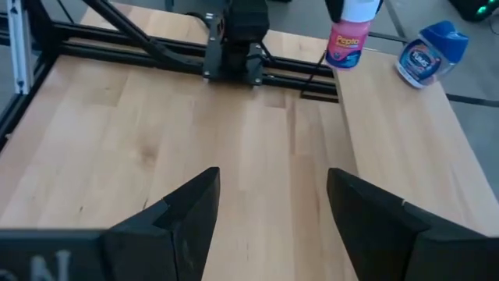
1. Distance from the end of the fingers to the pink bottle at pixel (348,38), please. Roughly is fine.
22 centimeters.
